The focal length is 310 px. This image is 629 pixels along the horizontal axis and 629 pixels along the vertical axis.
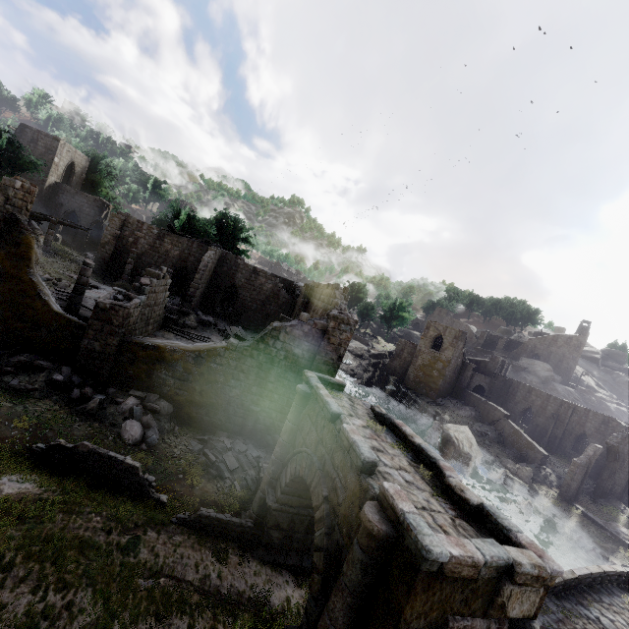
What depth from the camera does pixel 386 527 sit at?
475cm

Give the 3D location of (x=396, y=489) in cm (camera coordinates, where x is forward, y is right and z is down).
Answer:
(522, 136, 291)

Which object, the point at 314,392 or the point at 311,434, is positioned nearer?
the point at 311,434

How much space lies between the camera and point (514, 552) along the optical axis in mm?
4680

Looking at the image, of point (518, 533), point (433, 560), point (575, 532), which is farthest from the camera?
point (575, 532)

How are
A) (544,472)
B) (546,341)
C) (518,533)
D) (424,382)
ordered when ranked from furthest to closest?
(546,341) > (424,382) > (544,472) > (518,533)

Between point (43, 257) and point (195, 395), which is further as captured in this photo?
point (43, 257)

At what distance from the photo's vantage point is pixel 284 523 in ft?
32.4

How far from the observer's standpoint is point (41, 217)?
28.0m

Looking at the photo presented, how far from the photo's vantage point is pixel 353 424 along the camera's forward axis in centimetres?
862

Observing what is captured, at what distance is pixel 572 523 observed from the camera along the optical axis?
2628 centimetres

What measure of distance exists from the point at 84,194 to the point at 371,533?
45241mm

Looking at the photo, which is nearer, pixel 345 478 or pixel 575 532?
pixel 345 478

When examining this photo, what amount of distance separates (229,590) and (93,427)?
7.31m

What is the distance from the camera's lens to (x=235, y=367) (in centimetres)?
1482

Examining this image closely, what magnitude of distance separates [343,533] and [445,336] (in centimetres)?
4698

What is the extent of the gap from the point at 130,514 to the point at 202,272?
72.5ft

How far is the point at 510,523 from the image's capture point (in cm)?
556

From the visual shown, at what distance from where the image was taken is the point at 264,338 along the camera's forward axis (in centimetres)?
1488

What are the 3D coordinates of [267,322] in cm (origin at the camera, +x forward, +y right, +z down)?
(3444, -511, 91)

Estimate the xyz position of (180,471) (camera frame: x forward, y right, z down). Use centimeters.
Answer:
(1167, -498, 582)

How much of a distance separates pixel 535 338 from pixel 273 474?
283ft

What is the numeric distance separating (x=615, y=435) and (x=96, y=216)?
59.3m
